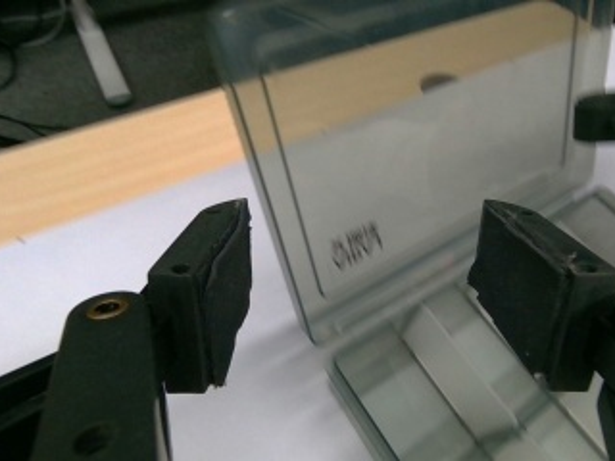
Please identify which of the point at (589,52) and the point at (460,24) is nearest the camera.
the point at (460,24)
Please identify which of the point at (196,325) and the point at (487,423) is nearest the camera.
the point at (196,325)
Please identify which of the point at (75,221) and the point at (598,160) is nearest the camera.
the point at (75,221)
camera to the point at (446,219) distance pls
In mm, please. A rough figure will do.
212 mm
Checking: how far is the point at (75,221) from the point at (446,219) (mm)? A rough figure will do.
213 mm
